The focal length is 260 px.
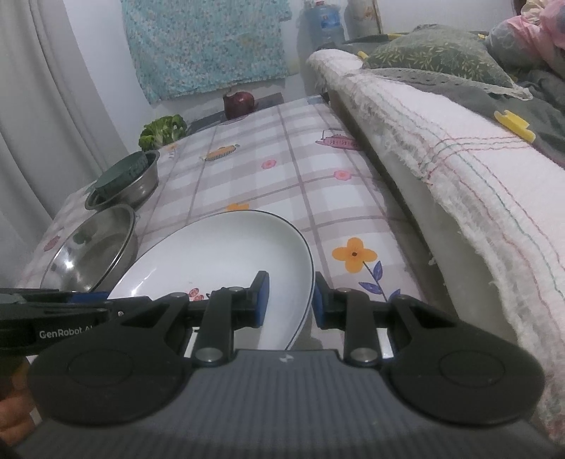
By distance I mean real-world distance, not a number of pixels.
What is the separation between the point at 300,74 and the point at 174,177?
6.194ft

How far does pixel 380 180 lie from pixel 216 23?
2.053 m

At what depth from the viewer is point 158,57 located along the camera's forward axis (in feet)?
5.561

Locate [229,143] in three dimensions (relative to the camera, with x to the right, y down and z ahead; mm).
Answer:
(-106, -131, 472)

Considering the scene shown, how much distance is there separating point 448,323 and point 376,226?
17.4 cm

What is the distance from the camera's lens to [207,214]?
12.17 inches

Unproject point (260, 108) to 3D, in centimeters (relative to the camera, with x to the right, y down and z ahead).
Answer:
(-7.8, -31.1, 73.4)

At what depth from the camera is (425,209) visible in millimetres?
191

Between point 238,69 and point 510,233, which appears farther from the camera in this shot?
point 238,69

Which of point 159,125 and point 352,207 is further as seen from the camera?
point 159,125

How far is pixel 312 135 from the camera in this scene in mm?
397

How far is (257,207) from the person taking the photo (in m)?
0.290

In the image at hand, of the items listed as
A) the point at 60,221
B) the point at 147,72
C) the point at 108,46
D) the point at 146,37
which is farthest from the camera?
the point at 147,72

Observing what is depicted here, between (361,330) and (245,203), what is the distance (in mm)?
250

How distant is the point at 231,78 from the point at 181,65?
44.4cm

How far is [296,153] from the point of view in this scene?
362 millimetres

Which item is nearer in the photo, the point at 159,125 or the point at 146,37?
the point at 159,125

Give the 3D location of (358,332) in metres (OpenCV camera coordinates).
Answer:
(0.020, 0.033, 0.066)

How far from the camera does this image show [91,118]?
1.415 m

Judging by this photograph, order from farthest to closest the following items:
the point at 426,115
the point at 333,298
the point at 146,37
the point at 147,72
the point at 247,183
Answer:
the point at 147,72, the point at 146,37, the point at 247,183, the point at 426,115, the point at 333,298

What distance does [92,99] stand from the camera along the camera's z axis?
1339 mm

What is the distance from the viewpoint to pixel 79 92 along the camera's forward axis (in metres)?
1.274

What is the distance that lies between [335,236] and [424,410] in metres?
0.196
